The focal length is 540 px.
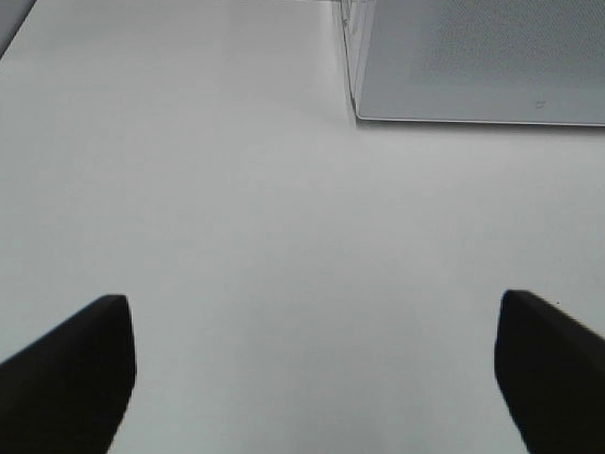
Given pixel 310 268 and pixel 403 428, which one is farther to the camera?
pixel 310 268

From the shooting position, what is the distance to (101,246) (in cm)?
41.3

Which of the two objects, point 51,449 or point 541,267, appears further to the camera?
point 541,267

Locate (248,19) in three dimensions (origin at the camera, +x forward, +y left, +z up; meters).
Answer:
(0.626, 0.064, 0.247)

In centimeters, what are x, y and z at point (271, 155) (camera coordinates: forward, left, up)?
(48.5, 2.8, 6.5)

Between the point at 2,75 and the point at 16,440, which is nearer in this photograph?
the point at 16,440

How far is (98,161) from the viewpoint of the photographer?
471 mm

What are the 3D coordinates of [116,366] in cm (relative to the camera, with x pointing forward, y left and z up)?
(11.2, 3.7, -2.8)

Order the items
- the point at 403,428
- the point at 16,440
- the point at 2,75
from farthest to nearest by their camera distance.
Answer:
the point at 2,75 > the point at 403,428 > the point at 16,440

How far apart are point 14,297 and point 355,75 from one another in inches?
12.72

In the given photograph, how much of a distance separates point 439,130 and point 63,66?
0.387 metres

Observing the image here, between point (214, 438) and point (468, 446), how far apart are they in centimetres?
15.2

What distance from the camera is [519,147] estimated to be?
49.6 cm

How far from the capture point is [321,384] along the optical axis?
1.157 feet

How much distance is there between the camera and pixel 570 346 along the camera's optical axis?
93 mm

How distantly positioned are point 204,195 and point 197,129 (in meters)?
0.085

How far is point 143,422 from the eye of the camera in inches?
13.07

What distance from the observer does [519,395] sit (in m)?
0.113

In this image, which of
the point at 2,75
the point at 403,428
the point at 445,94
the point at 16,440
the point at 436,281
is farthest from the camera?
the point at 2,75

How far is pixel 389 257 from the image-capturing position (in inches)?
16.52

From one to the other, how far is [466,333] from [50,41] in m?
0.516

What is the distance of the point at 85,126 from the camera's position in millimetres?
499

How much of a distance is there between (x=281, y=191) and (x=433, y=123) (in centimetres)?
16.8
